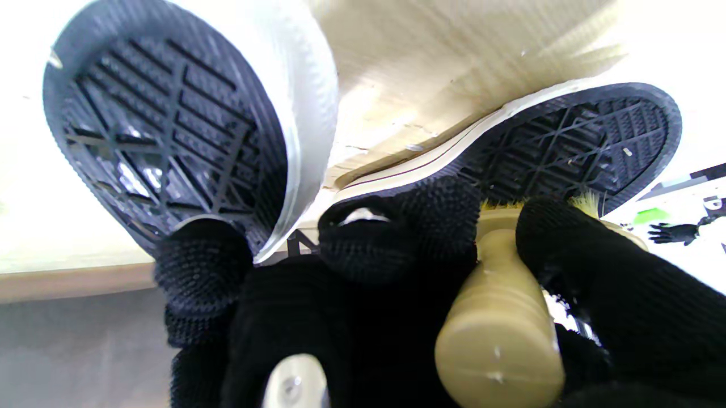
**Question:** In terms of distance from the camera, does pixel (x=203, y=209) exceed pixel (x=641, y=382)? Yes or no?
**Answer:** Yes.

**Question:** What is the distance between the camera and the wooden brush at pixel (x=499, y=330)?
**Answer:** Approx. 56 mm.

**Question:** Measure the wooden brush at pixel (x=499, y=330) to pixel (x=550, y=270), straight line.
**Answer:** Approx. 28 mm.

